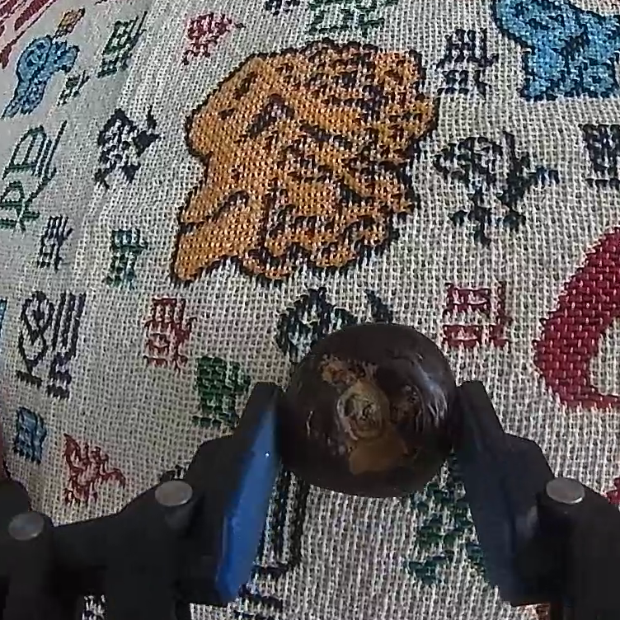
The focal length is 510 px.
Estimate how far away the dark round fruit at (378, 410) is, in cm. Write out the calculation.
Physical size ≈ 3.7 cm
Edges: (282, 410), (453, 410)
Size in the image = 453 - 282 = 171 px
Depth = focal length * physical size / size in the image = 510 * 3.7 / 171 = 11.0 cm
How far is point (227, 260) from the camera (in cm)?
15.5
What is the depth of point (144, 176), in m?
0.17
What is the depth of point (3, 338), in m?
0.17
